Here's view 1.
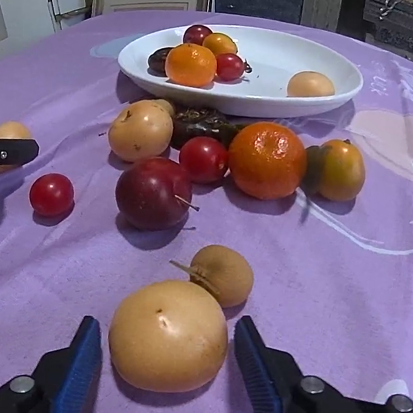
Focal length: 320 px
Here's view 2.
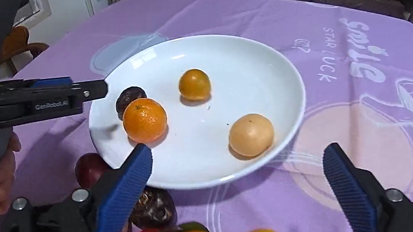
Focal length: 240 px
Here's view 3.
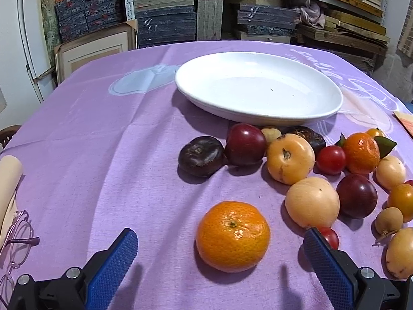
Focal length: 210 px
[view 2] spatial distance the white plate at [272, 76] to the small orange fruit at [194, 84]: 100 millimetres
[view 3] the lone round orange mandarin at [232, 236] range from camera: 113 millimetres
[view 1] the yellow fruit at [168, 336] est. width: 44 millimetres
